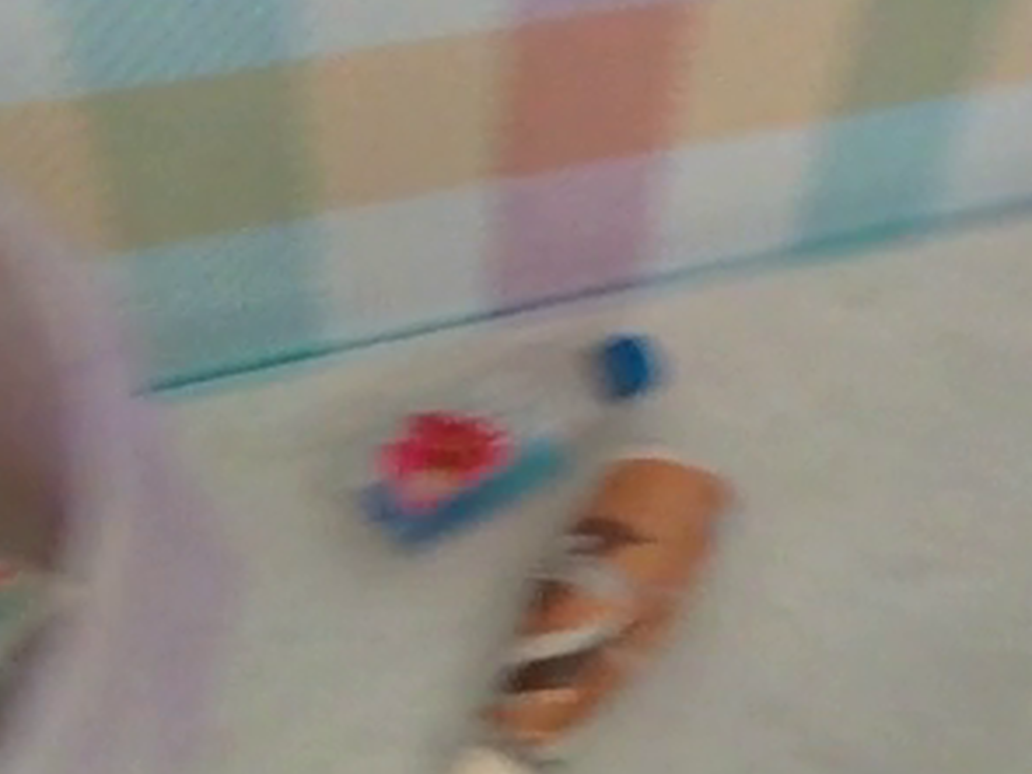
what length is the bottle at pixel (463,453) ~5.9 inches
If I'm looking through this camera, how far away is the bottle at pixel (463,453)? ~23.0 inches
